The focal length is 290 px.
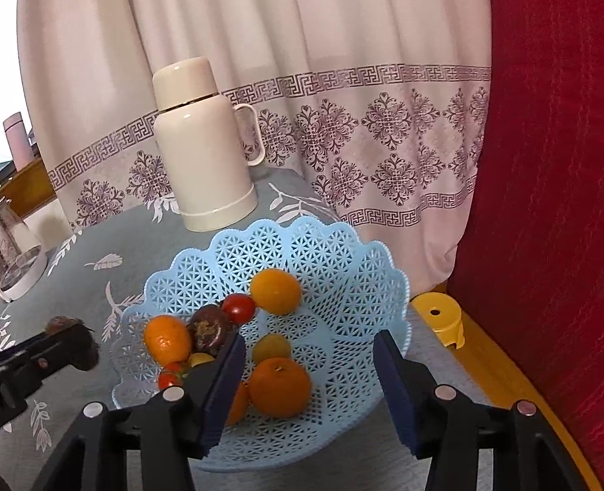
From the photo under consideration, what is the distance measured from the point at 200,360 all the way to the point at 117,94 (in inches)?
23.14

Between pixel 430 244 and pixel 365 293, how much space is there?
80.1 centimetres

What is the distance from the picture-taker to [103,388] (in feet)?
0.641

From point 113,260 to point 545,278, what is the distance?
1056mm

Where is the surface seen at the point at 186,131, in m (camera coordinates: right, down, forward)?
(-0.151, -0.150, 0.337)

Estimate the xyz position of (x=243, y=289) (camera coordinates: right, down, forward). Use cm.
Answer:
(-5.5, 4.1, 26.7)

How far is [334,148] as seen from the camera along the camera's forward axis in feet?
2.308

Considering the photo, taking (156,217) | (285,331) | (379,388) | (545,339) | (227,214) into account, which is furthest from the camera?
(545,339)

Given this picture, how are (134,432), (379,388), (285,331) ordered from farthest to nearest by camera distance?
(285,331)
(379,388)
(134,432)

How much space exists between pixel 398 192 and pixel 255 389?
2.282ft

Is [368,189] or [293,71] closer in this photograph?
[293,71]

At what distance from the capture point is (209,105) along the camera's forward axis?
337 mm

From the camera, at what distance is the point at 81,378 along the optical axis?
0.673ft

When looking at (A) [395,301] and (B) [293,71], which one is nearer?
(A) [395,301]

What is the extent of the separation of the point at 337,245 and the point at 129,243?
35.9cm

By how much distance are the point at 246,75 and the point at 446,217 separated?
72.7cm

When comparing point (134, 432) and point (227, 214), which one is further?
point (227, 214)

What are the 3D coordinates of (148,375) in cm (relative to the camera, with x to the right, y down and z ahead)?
(-11.3, 9.3, 17.4)

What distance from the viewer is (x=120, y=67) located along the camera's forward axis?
1.421 ft

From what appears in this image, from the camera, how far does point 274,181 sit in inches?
19.80

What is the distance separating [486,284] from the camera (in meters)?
0.893

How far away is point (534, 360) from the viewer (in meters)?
0.677

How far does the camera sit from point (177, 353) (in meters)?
0.180
